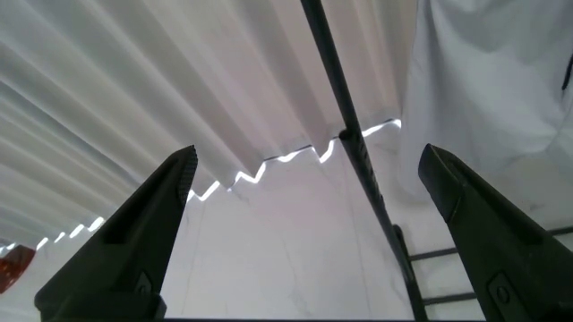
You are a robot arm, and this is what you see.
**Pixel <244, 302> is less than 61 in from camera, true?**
Yes.

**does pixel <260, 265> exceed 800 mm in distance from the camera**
Yes.

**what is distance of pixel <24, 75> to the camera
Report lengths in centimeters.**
Depth: 108 cm.

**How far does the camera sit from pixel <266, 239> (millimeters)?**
I'd say 1319 mm.

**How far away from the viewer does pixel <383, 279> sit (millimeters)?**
Estimated at 1011 mm.

